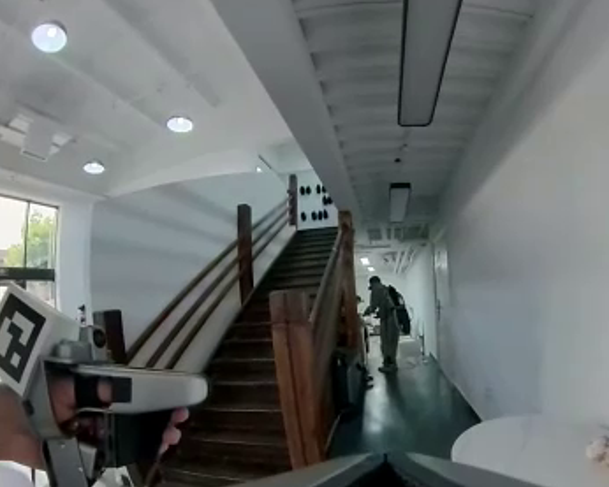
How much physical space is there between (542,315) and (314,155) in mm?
2096

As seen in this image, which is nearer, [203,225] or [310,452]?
[310,452]

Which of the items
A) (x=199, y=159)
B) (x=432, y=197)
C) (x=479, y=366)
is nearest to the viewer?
(x=479, y=366)

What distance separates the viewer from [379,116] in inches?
82.45

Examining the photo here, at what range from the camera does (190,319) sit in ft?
8.794

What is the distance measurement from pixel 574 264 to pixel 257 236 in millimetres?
4137

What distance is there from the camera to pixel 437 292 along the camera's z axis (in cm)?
399.7

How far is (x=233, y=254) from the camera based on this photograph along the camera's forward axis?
3755mm

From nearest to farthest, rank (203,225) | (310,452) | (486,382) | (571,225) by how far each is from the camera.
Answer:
(571,225)
(310,452)
(486,382)
(203,225)

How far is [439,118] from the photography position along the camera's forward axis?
6.575ft

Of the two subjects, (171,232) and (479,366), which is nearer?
(479,366)

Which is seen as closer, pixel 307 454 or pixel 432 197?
pixel 307 454

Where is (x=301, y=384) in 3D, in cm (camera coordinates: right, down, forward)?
(-4.1, 67.6, 119.7)

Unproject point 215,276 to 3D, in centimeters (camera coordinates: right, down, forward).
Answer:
(-106.9, 36.6, 327.6)

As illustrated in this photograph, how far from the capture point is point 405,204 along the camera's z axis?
118.47 inches

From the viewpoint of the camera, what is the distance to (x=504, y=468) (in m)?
0.386

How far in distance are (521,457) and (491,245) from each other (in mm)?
1644

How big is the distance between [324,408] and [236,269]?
2.306 m

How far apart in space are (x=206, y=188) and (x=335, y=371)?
2.616 m

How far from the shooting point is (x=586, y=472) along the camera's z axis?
0.241 meters

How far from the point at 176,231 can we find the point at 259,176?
8.489ft

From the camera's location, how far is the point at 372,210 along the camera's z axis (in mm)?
4302

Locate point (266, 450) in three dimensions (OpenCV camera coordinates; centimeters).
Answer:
(-35.8, 141.5, 155.1)
